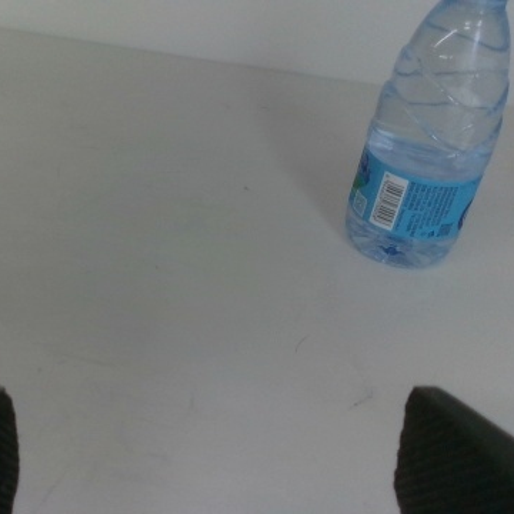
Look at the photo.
[INFO] TCP delta to the bottle seen at <437, 122>: 4.8 in right, 0.8 in up, 8.9 in forward
